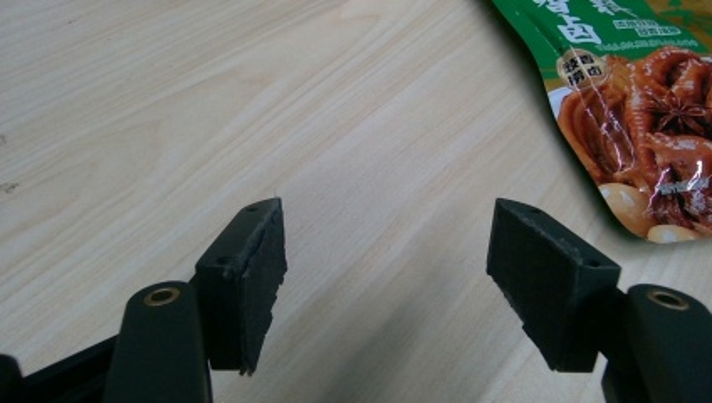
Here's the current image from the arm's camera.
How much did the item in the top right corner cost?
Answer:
I can't tell its price from the photo.
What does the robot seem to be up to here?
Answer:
Possibly getting ready to pick up a food packet.
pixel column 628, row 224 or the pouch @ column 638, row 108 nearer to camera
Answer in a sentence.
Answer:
In this photo, of pixel column 628, row 224 and the pouch @ column 638, row 108, the one closer to the camera is pixel column 628, row 224.
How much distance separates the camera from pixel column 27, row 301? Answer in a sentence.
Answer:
Pixel column 27, row 301 is at a depth of 0.124 m.
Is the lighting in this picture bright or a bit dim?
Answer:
It's a bit dim, with soft shadows on the surface.
